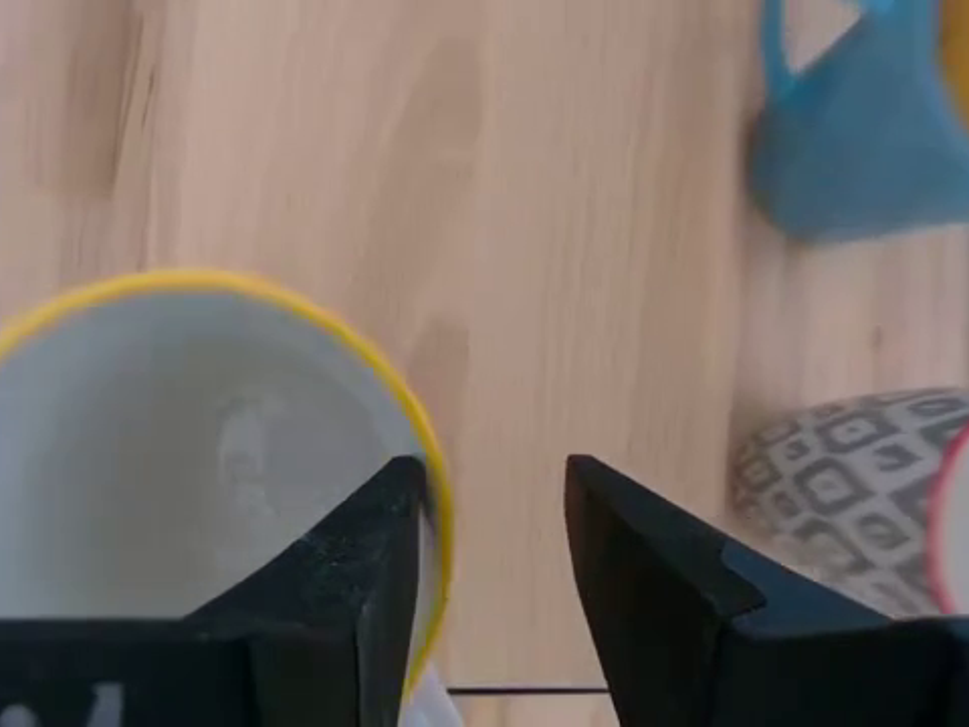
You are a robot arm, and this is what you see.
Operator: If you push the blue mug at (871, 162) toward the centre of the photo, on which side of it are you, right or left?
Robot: Right.
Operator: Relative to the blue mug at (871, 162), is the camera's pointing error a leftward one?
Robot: Yes.
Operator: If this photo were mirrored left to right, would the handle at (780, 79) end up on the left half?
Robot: Yes.
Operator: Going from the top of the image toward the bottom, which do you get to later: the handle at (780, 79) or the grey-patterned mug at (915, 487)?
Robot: The grey-patterned mug.
